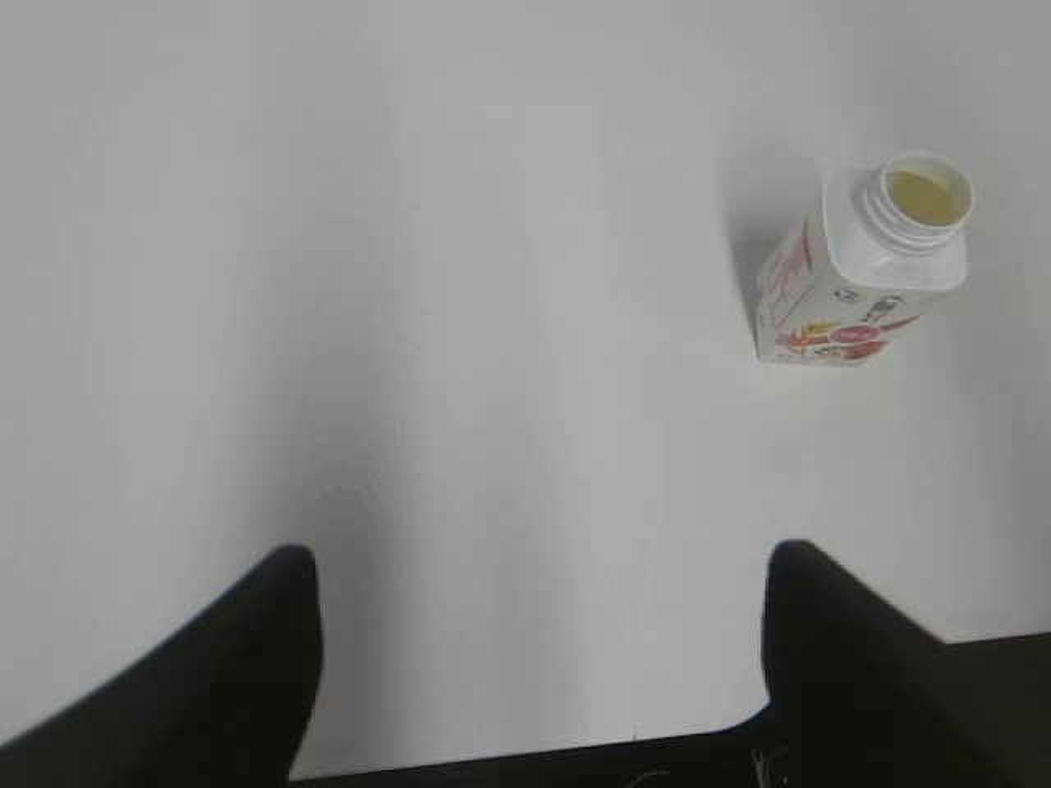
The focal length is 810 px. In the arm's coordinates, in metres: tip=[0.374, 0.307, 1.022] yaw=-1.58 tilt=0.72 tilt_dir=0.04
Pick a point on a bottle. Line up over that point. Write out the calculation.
Bottle: pixel (877, 250)
Going straight down, the gripper lands at: (555, 643)
Gap right in the image ≈ 0.128 m
Gap up in the image ≈ 0.146 m
Image right, in the arm's axes = (cos(yaw), sin(yaw)) = (cos(-1.58), sin(-1.58)) = (-0.009, -1.000)
Image up, in the arm's axes = (-sin(yaw), cos(yaw)) = (1.000, -0.009)
Move = gap right · image right + gap up · image up = 0.128 · (-0.009, -1.000) + 0.146 · (1.000, -0.009) = (0.145, -0.129) m
Goal = tip + move = (0.374, 0.307) + (0.145, -0.129) = (0.519, 0.178) m
Length of the move = √(0.145² + (-0.129)²) = 0.194 m
Already lined up (within 0.02 m)? 0.194 ≥ 0.02, so no
